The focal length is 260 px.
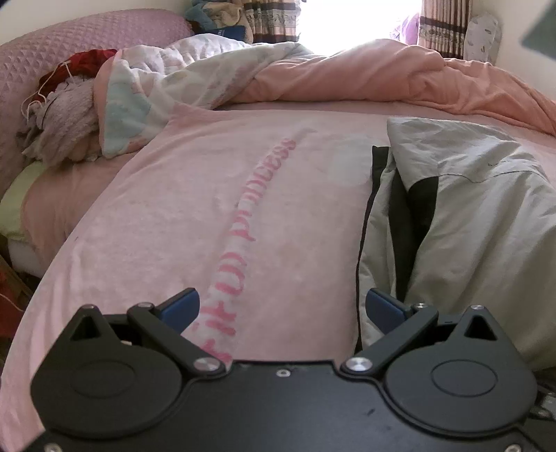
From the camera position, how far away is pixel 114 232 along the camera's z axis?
1.026 feet

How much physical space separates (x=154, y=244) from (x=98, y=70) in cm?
78.1

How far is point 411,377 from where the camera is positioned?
2.07 inches

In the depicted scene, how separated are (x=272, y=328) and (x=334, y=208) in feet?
0.55

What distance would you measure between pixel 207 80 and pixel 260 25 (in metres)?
1.58

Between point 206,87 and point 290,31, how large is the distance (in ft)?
5.32

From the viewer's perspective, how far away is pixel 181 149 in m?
0.45

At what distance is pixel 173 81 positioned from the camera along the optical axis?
548 millimetres

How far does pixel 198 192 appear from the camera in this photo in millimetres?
355

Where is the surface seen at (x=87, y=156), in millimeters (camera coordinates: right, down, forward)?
(-498, -190, 497)

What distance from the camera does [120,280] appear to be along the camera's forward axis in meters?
0.26

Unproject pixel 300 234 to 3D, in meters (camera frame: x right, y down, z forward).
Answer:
(0.018, 0.002, 0.293)

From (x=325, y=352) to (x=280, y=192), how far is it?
8.41 inches

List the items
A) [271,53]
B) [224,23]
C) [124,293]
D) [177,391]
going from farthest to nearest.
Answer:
[224,23]
[271,53]
[124,293]
[177,391]

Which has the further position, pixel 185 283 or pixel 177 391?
pixel 185 283

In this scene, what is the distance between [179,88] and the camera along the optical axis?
1.786 feet

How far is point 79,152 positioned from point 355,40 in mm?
2667

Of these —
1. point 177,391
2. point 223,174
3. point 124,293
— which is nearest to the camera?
point 177,391

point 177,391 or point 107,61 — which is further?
point 107,61

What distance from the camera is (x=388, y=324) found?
0.11 meters

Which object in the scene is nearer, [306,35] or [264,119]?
[264,119]

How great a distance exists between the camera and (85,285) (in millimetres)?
250

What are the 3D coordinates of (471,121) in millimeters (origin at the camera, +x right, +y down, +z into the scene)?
(531, -316, 547)
